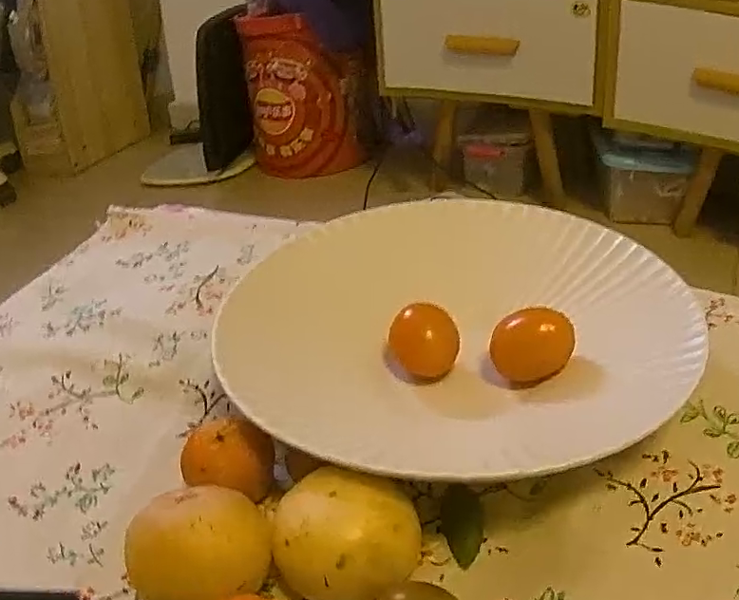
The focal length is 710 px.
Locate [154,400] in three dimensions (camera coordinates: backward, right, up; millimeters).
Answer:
(-327, -104, -44)

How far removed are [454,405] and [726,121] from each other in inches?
34.09

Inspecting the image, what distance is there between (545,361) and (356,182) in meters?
1.10

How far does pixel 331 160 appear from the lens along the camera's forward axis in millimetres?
1405

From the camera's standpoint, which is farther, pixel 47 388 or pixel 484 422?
pixel 47 388

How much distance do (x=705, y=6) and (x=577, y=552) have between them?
3.022 feet

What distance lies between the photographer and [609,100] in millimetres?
1016

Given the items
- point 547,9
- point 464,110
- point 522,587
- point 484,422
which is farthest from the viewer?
point 464,110

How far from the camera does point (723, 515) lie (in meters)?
0.23

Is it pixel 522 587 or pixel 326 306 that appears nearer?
pixel 522 587

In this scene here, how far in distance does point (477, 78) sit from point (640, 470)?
0.96 m

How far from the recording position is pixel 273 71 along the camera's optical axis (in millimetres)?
1326

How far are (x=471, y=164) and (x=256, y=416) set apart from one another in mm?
1060

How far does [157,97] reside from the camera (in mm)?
1866

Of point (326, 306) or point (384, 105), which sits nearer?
point (326, 306)

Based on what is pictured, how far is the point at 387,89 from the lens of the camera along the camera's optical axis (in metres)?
1.20

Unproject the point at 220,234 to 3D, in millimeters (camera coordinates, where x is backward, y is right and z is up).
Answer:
(-470, -100, 46)

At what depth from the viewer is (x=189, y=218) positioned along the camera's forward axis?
1.646 ft

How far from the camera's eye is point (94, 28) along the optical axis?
1634 millimetres

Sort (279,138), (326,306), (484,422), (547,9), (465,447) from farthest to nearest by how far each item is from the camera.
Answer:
(279,138)
(547,9)
(326,306)
(484,422)
(465,447)

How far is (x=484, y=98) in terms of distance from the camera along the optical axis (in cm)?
111.9

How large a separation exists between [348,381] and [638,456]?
0.412 feet

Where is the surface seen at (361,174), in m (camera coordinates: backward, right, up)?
(-1.392, -0.020, 0.251)
